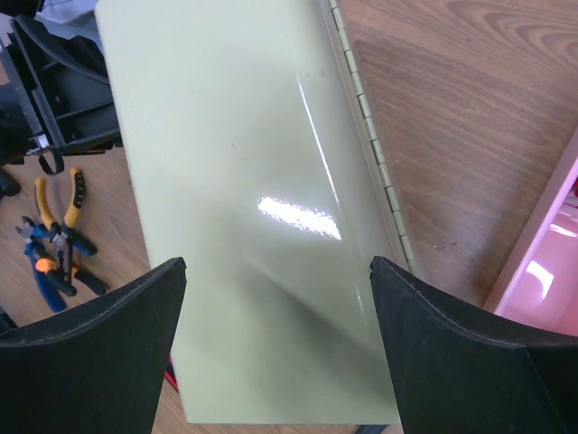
**Question:** Is the chest lid seen at (245, 181) nearer to the point the photo was taken from than the point at (498, 123)? Yes or no?
**Answer:** yes

**Question:** Find the distance between the point at (243, 221) and the camera. [cm] Digits only.
**Answer:** 18.1

**Question:** the depth at the point at (209, 300), in cm? Digits only.
**Answer:** 19.3

**Question:** Which of these two is further from the camera: the point at (19, 353), the point at (455, 76)?
**Answer:** point at (455, 76)

**Question:** What is the distance between the chest lid seen at (245, 181) and the point at (492, 345), measured point to point, in cm? Digits only.
**Answer:** 13.9

**Question:** Quick one: depth of the point at (175, 242), in cm? Digits only.
**Answer:** 20.4

**Question:** Distance, the point at (243, 221) to the point at (19, 353), in cm? Digits only.
**Answer:** 12.7

**Question:** What's the camera depth reading for the point at (492, 345), in cm? Digits only.
**Answer:** 6.2

